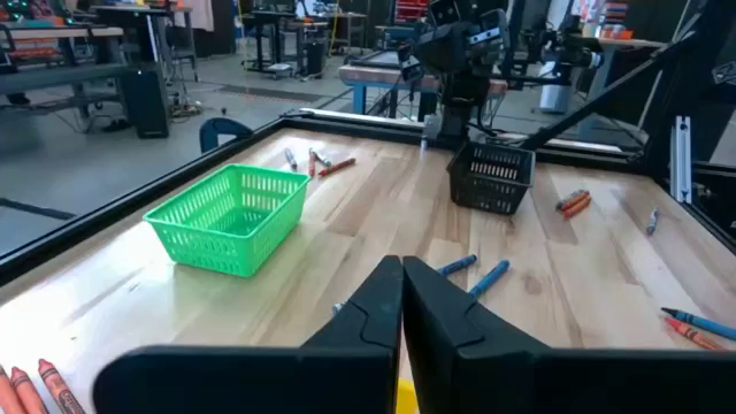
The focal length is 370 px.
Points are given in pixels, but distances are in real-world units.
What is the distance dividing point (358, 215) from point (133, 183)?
259.3 centimetres

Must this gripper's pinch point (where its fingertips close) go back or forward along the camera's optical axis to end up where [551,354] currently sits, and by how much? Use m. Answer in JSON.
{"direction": "back", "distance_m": 0.074}

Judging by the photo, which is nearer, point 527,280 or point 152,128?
point 527,280

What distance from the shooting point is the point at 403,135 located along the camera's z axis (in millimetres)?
769

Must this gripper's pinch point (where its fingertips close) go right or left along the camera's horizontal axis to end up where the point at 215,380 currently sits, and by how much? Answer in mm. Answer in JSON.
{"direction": "left", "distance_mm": 25}

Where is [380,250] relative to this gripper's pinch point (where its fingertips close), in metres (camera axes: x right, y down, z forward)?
(0.001, 0.026, 0.312)

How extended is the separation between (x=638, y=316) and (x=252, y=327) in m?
0.351

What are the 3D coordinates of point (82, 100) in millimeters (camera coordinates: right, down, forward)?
(-2723, -1034, 3482)

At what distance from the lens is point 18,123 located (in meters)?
3.432

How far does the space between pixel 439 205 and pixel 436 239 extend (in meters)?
0.095

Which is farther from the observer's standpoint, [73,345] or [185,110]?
[185,110]

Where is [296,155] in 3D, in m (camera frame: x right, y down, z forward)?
(-0.134, -0.098, 0.672)

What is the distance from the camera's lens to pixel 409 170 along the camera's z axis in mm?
640

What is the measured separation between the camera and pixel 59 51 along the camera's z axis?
128.11 inches

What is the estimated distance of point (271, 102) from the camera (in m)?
4.462

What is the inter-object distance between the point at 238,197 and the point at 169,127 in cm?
352.0

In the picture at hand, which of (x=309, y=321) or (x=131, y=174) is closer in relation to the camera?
(x=309, y=321)

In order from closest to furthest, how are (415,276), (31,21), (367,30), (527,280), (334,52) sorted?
(415,276)
(527,280)
(31,21)
(367,30)
(334,52)

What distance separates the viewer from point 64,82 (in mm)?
2962

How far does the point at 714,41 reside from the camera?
563mm

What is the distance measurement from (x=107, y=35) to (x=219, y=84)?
185.5cm

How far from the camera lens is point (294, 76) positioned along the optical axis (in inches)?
227.55

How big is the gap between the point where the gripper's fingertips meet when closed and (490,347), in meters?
0.053

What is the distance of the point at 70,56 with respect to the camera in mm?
3266

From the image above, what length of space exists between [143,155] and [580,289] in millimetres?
3318

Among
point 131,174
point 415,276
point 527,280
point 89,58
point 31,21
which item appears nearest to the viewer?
point 415,276

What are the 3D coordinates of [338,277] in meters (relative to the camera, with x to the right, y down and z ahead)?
(-0.032, 0.068, 0.373)
